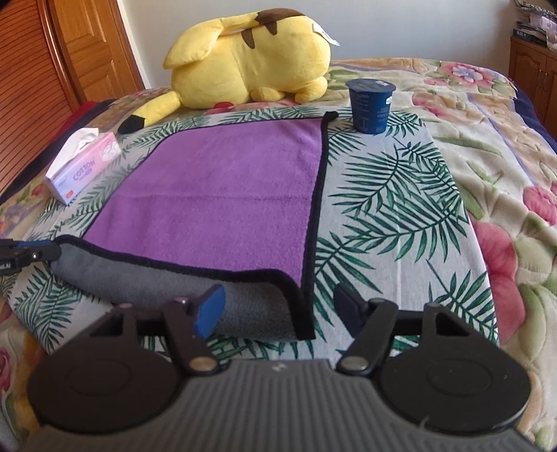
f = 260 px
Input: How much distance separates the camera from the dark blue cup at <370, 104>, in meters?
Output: The dark blue cup at <370, 104> sits about 0.286 m away.
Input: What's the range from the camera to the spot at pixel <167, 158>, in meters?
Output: 0.345 m, roughly.
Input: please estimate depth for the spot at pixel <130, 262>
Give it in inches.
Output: About 8.0 in.
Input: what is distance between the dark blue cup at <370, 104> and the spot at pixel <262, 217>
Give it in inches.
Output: Close to 8.1 in.
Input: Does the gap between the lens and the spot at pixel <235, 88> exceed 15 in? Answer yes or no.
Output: Yes
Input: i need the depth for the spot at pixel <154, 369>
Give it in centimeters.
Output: Somewhere near 5.0 cm.
